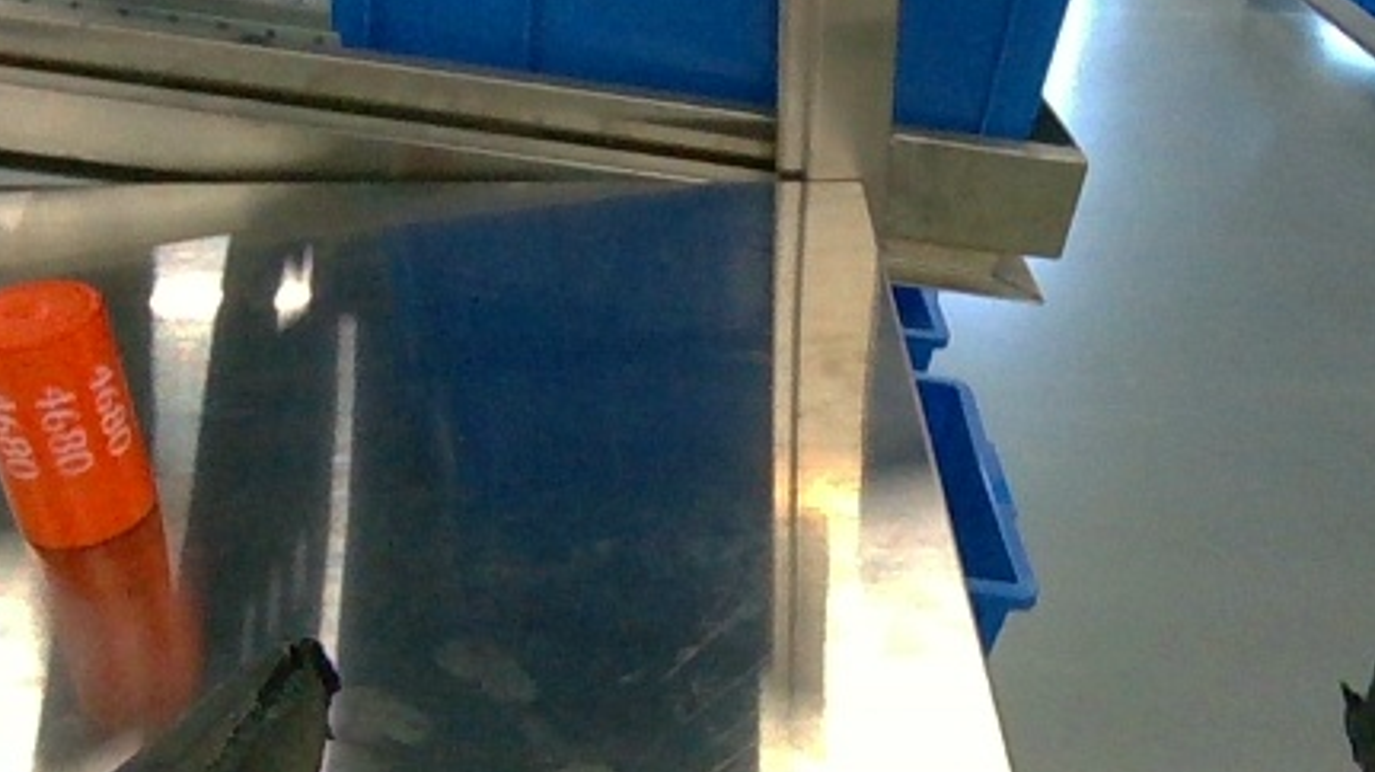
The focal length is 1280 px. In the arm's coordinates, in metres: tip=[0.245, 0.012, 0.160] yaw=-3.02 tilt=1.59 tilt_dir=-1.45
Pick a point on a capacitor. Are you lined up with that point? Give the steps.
Capacitor: pixel (59, 413)
Spot straight below the gripper: below the image
Offset right in the image ≈ -0.230 m
Offset up in the image ≈ 0.283 m
Image right, in the arm's axes = (cos(yaw), sin(yaw)) = (cos(-3.02), sin(-3.02)) = (-0.993, -0.121)
Image up, in the arm's axes = (-sin(yaw), cos(yaw)) = (0.121, -0.993)
Move = offset right × image right + offset up × image up = -0.230 × (-0.993, -0.121) + 0.283 × (0.121, -0.993) = (0.263, -0.253) m
Target = tip + move = (0.245, 0.012) + (0.263, -0.253) = (0.508, -0.241) m
Distance to move = √(0.263² + (-0.253)²) = 0.365 m
Lined up (within 0.02 m)? 0.365 ≥ 0.02, so no
